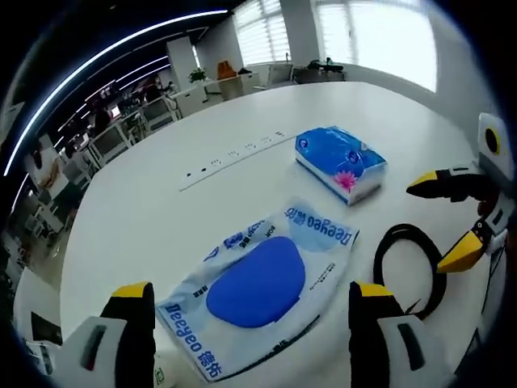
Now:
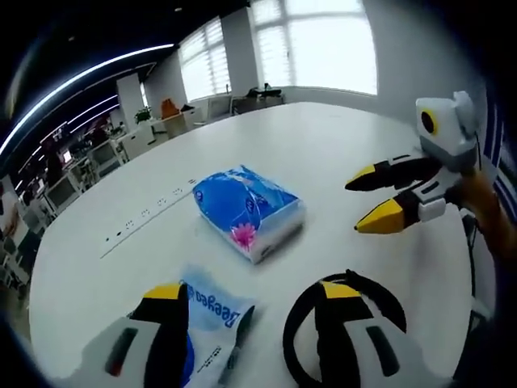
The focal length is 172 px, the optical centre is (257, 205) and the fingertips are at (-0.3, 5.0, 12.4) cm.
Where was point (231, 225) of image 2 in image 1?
[336, 170]
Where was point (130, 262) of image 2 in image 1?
[221, 195]
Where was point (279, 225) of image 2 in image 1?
[372, 177]
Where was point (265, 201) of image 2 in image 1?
[364, 156]
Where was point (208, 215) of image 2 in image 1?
[309, 160]
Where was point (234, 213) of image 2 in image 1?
[336, 162]
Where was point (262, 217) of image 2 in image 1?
[364, 167]
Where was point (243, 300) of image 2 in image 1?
[350, 227]
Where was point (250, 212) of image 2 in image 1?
[352, 162]
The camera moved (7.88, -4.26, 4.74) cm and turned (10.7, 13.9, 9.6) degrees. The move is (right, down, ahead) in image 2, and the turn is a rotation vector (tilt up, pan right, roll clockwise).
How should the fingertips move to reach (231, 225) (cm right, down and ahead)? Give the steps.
Match in image 1: (336, 170)
Lens distortion: too large to triangulate
Depth ≈ 19.9 cm
Right of the camera = (x - centre x) × depth / focal length = (231 - 257) × 19.9 / 172 = -3.0 cm
Down from the camera = (y - centre y) × depth / focal length = (225 - 205) × 19.9 / 172 = 2.3 cm
From the fingertips = (right, down, depth) - fingertips = (-3.0, 2.3, 19.9) - (-0.3, 5.0, 12.4) = (-2.7, -2.7, 7.5) cm
Would the fingertips close on that exact spot? no
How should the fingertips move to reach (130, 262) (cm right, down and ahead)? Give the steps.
Match in image 1: (221, 195)
Lens distortion: too large to triangulate
Depth ≈ 20.1 cm
Right of the camera ≈ -19.8 cm
Down from the camera ≈ 8.8 cm
From the fingertips = (right, down, depth) - fingertips = (-19.8, 8.8, 20.1) - (-0.3, 5.0, 12.4) = (-19.5, 3.8, 7.7) cm
Would the fingertips close on that exact spot? no
